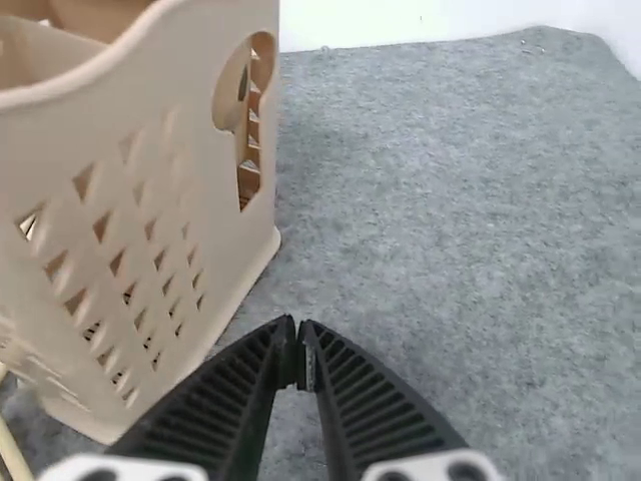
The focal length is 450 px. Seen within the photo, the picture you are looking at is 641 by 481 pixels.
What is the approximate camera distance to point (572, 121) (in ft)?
1.293

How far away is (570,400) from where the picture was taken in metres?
0.218

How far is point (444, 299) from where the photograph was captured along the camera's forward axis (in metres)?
0.255

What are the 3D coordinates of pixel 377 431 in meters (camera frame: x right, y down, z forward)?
(0.009, 0.037, 0.087)

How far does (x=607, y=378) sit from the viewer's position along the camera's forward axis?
22.7 cm

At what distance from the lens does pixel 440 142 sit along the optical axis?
360 mm

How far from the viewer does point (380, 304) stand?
0.817ft

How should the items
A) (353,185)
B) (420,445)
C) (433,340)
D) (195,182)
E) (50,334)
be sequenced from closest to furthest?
(420,445) < (50,334) < (195,182) < (433,340) < (353,185)

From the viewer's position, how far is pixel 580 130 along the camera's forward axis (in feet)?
1.266

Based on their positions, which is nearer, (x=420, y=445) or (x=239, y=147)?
(x=420, y=445)

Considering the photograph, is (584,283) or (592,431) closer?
(592,431)

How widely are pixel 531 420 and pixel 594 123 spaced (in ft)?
0.964

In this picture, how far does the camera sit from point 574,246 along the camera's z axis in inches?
11.39

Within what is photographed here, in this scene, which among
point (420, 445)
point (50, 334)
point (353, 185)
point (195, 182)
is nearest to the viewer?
point (420, 445)

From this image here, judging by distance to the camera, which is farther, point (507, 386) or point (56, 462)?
point (507, 386)

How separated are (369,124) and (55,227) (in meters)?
0.292

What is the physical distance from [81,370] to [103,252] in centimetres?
4.5

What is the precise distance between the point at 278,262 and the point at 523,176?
19.7 centimetres

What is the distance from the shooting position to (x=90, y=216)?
122 millimetres

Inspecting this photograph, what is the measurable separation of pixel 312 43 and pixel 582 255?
1.051 ft

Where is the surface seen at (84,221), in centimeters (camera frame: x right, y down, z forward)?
(-6.6, -0.5, 12.1)

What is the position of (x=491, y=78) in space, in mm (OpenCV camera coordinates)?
(155, -157, 439)

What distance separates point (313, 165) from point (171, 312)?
173mm
